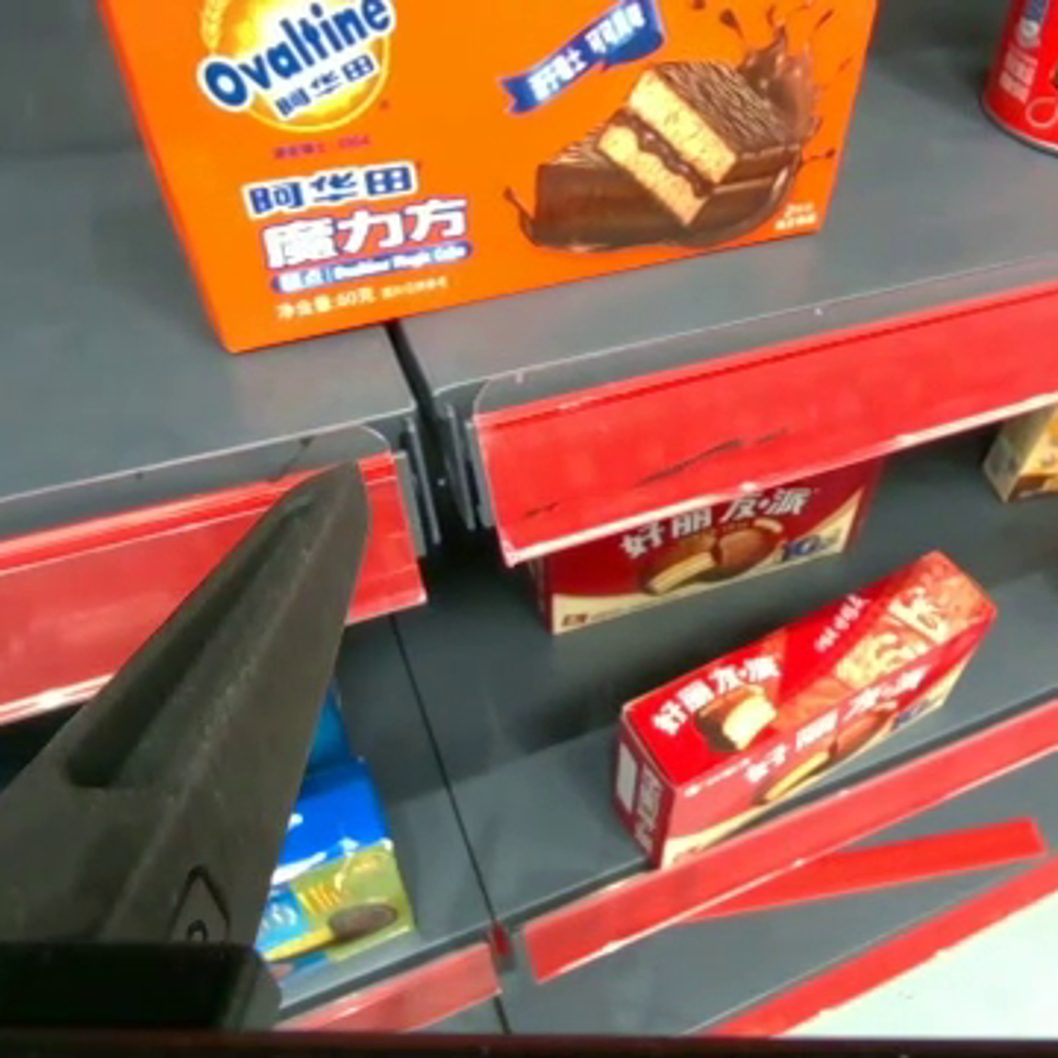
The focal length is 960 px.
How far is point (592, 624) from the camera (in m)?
0.700
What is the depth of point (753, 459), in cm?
27.3
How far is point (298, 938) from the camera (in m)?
0.493
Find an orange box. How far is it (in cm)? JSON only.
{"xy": [489, 148], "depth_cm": 23.0}
